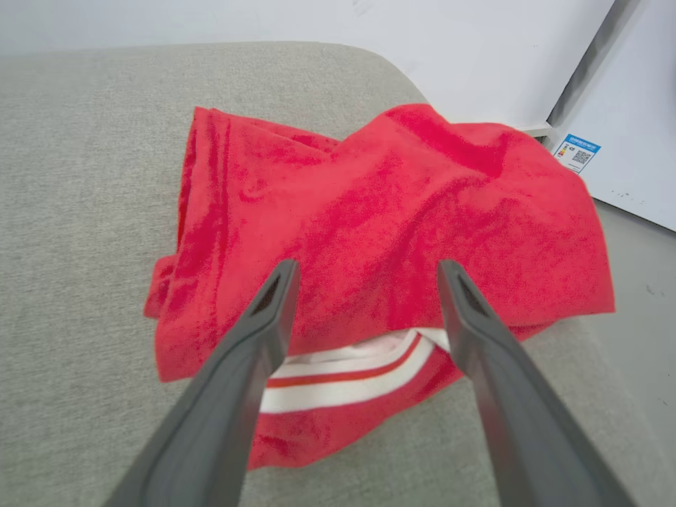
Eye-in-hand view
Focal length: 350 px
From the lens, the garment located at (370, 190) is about 161 millimetres away.
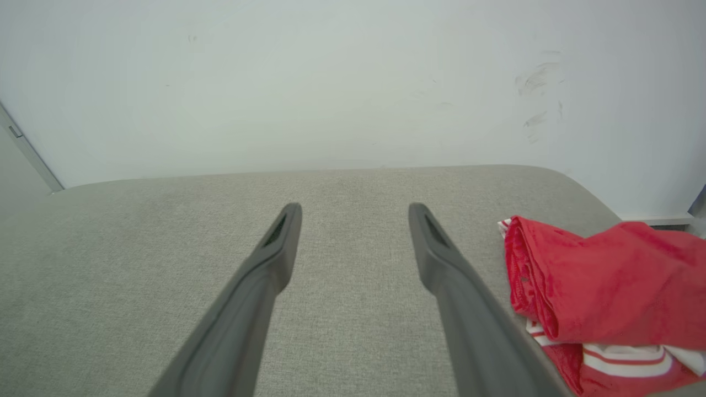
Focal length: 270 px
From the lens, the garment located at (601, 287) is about 215 millimetres away.
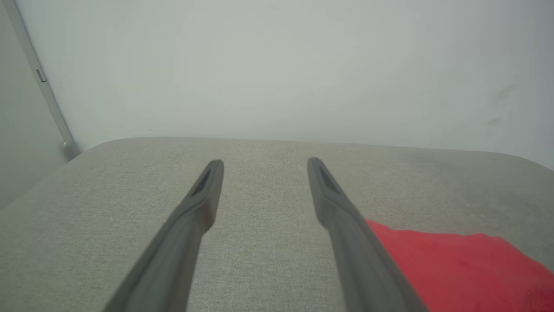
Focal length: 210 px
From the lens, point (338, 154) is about 446 millimetres away.
